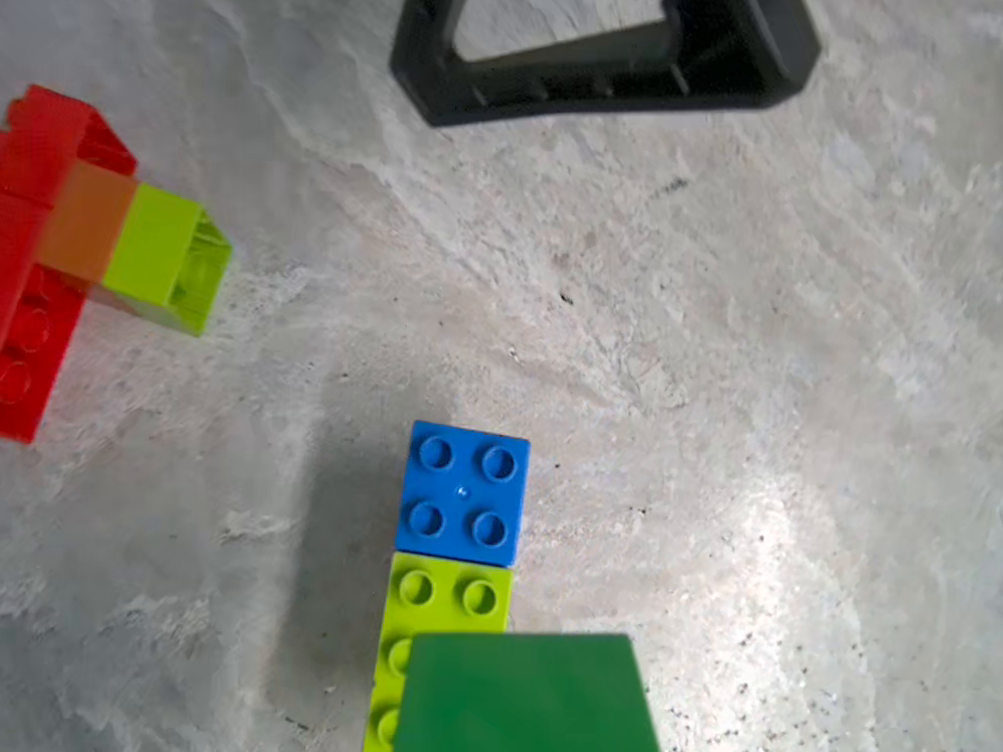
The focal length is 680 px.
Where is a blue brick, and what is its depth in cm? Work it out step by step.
Position in the image: (461, 511)
Edges: (404, 485), (523, 503)
Apparent size = sqrt((523 - 404)^2 + (503 - 485)^2) = 120 px
Physical size: about 3.1 cm
Distance = focal length * physical size / apparent size = 680 * 3.1 / 120 = 17.6 cm
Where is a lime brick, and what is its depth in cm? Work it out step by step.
Position in the image: (172, 248)
Edges: (148, 318), (191, 202)
Apparent size = sqrt((191 - 148)^2 + (318 - 202)^2) = 124 px
Physical size: about 3.5 cm
Distance = focal length * physical size / apparent size = 680 * 3.5 / 124 = 19.2 cm
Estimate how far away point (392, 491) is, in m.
0.230
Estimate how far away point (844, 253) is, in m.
0.260
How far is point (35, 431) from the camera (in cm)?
21.7
